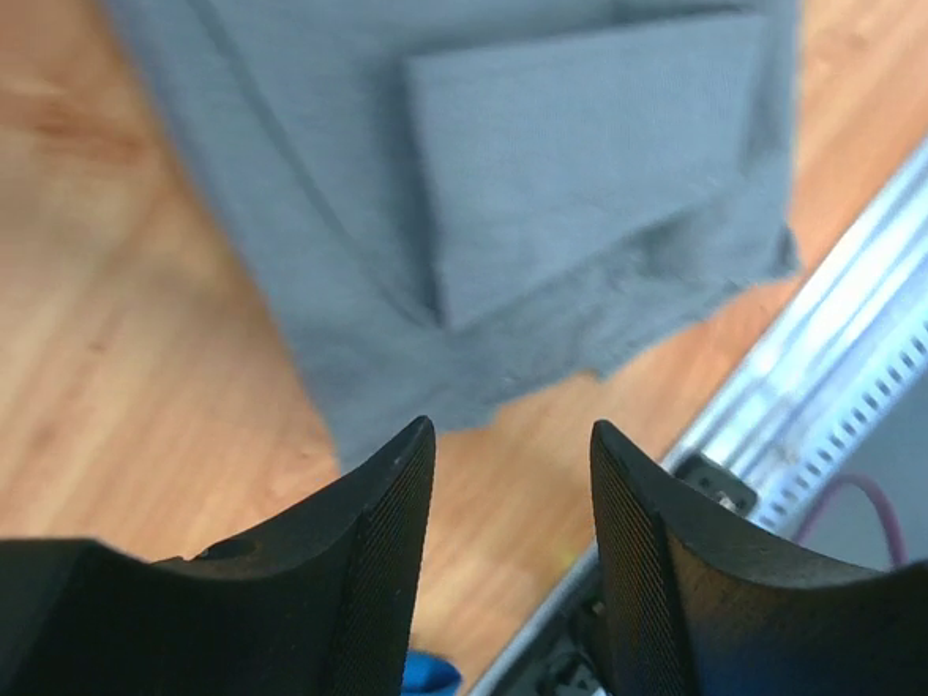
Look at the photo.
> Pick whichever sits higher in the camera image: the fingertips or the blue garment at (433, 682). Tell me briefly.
In the camera image, the fingertips appear higher than the blue garment at (433, 682).
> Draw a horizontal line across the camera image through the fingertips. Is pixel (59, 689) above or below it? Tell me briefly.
Pixel (59, 689) appears below the fingertips in the camera image.
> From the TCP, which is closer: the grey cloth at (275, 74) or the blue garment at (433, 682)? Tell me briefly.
Pretty sure it's the grey cloth.
